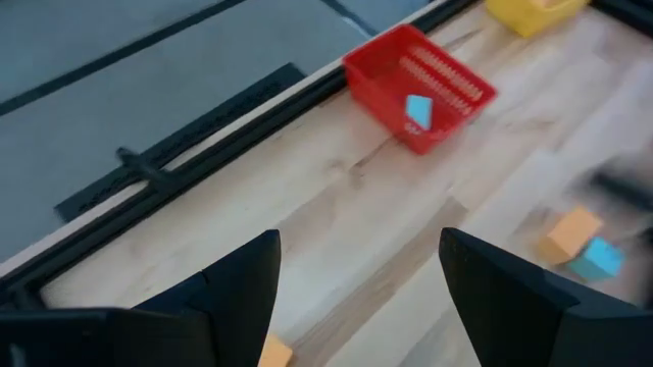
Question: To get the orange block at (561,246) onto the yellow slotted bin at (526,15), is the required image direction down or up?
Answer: Up

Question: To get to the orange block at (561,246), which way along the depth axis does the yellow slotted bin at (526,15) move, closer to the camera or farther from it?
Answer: Closer

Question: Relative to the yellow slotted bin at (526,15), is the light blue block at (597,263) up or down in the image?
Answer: Down

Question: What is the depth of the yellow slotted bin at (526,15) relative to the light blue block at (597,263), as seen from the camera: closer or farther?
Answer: Farther

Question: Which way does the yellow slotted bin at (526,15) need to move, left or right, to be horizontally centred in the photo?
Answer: Left

